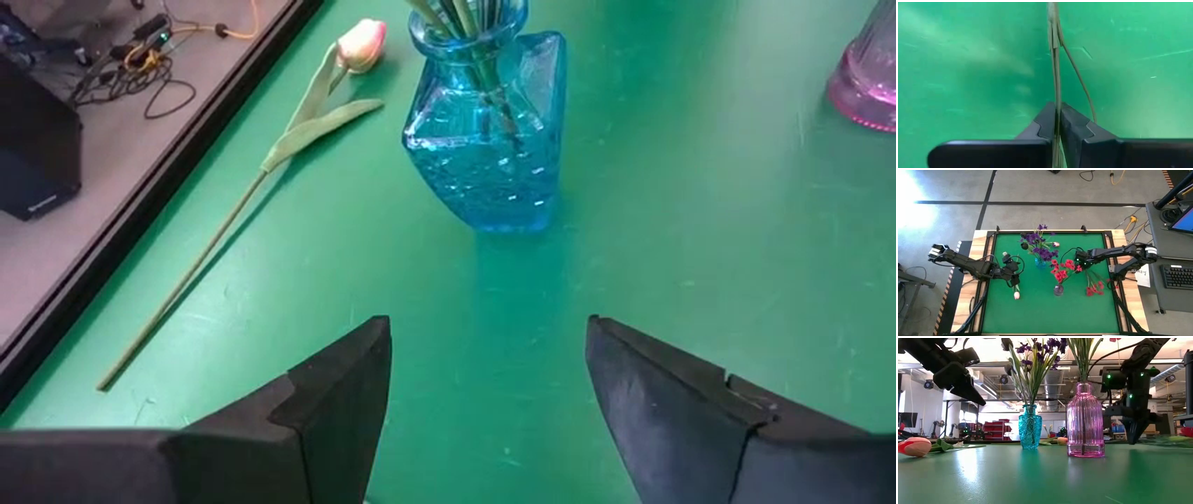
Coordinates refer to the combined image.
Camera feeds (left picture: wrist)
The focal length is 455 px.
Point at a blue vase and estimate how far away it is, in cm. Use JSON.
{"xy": [486, 133], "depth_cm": 18.7}
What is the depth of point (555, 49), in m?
0.20
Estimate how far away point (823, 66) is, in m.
0.27
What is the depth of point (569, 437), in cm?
20.4
